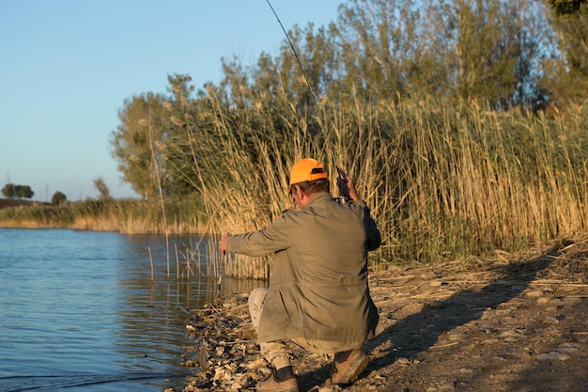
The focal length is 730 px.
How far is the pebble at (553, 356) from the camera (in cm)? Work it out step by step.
Edge pixels: (538, 355), (569, 355)
True span ≈ 19.9 cm
Apparent span = 569 − 538 = 31 px
Distance from the camera = focal length × true span / apparent span = 730 × 19.9 / 31 = 468.6 cm
